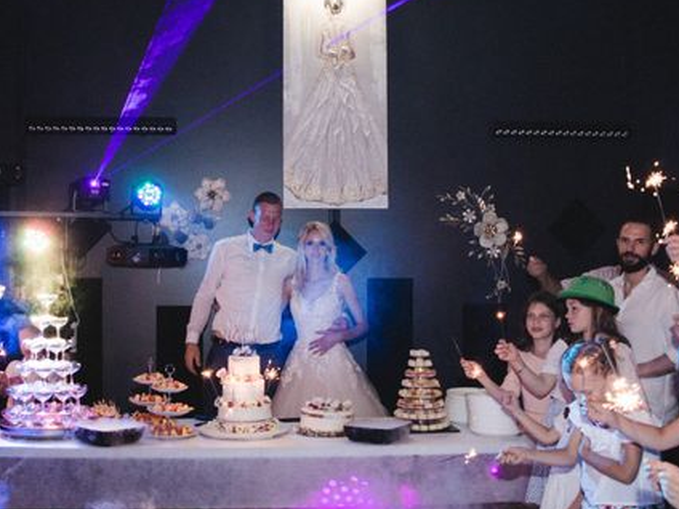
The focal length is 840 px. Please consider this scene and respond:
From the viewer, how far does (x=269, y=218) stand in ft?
18.8

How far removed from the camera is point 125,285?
6975mm

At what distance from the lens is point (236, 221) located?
23.2ft

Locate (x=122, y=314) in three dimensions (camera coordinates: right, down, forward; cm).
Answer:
(-183, 50, 695)

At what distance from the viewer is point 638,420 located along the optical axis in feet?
11.6

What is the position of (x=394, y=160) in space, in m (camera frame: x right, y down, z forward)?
(0.47, -0.80, 7.26)

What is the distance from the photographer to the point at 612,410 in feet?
10.9

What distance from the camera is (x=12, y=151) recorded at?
6.91 meters

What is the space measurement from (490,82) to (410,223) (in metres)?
1.40

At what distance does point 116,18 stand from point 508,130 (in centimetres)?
345

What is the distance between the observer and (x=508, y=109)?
7428mm

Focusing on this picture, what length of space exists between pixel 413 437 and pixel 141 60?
4.34 meters

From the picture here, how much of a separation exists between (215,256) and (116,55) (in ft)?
7.30

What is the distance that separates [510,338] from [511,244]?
82cm

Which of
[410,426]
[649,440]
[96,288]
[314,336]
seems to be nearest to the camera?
[649,440]

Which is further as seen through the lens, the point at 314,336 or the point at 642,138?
the point at 642,138

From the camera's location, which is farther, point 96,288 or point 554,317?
point 96,288

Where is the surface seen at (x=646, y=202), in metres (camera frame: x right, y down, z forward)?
(2.68, -0.45, 7.59)

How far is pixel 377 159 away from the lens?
7.21 metres

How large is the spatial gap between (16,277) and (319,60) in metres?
3.11

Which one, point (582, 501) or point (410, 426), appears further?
point (410, 426)

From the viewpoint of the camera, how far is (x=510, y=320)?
7.20m

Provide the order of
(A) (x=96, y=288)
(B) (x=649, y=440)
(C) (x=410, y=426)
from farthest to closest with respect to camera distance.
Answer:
(A) (x=96, y=288) > (C) (x=410, y=426) > (B) (x=649, y=440)
